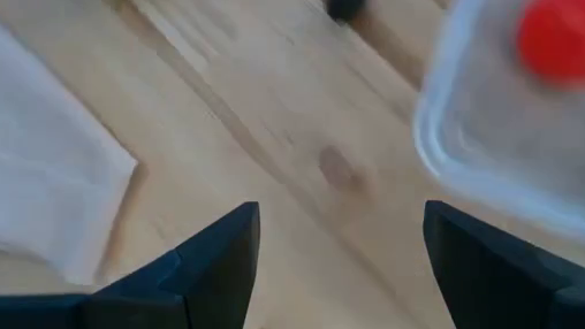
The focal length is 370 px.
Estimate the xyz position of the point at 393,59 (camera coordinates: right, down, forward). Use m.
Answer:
(0.058, -0.060, 0.210)

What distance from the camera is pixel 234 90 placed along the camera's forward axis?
232 mm

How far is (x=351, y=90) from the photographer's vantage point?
215mm

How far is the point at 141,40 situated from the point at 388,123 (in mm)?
170

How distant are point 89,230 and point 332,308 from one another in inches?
6.29

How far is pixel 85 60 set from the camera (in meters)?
0.258

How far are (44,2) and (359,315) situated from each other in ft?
0.985

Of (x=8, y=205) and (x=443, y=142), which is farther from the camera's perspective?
(x=8, y=205)

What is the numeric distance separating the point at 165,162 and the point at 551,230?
0.225m

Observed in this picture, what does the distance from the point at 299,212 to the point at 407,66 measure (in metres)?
0.104

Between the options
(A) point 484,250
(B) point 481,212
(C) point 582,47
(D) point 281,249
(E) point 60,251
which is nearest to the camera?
(A) point 484,250

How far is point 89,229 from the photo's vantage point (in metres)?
0.242

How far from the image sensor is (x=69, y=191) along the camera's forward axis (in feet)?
0.812

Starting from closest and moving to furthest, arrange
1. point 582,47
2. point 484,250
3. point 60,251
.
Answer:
point 484,250
point 582,47
point 60,251

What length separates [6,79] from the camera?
0.265 m

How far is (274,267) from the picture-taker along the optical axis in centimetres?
22.3

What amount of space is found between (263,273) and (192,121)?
103mm

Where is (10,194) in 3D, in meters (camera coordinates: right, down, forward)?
(-0.187, 0.020, 0.254)

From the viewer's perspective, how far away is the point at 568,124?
188 mm

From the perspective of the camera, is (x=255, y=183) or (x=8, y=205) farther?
(x=8, y=205)

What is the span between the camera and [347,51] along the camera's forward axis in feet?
0.709

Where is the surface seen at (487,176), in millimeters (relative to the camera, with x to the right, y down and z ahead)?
(105, 7, 197)
